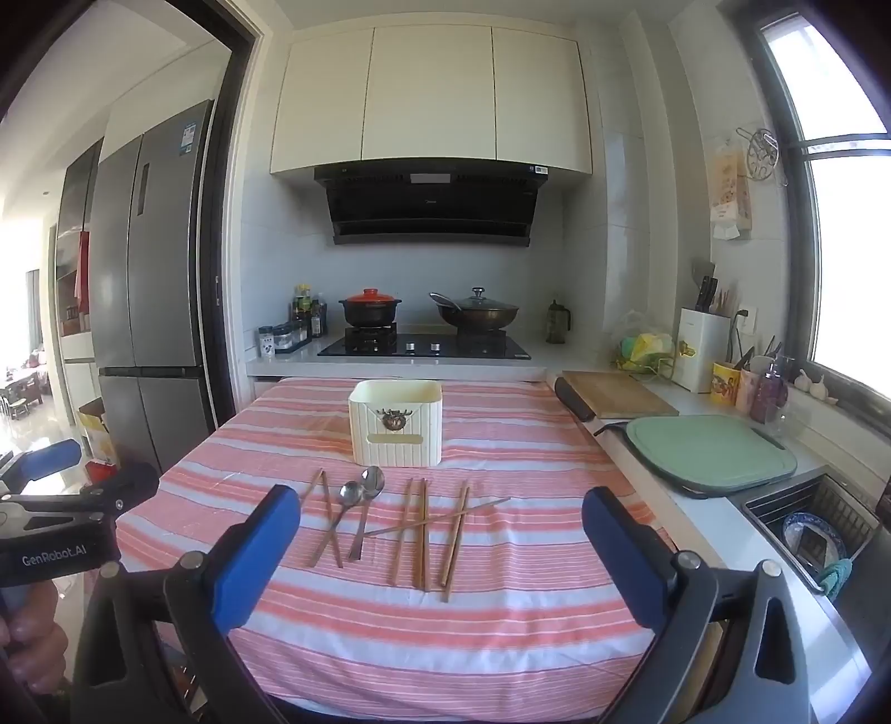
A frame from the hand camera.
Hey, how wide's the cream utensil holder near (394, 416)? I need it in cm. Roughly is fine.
16
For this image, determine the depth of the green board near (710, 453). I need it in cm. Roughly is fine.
47
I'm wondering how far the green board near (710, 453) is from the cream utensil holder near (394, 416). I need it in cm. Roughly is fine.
58
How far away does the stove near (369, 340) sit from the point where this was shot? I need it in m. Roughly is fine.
1.31
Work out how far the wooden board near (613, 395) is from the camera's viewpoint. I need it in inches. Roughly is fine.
30
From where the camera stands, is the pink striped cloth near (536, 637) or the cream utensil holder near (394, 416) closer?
pink striped cloth
